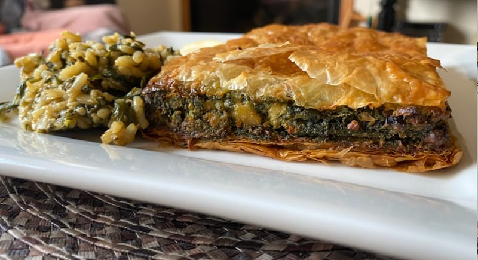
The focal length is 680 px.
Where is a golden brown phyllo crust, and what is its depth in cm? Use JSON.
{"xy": [308, 97], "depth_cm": 21.9}
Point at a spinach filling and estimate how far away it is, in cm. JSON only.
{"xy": [297, 122], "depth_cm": 22.5}
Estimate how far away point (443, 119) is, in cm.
21.3
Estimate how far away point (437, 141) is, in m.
0.213
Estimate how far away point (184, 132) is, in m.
0.238
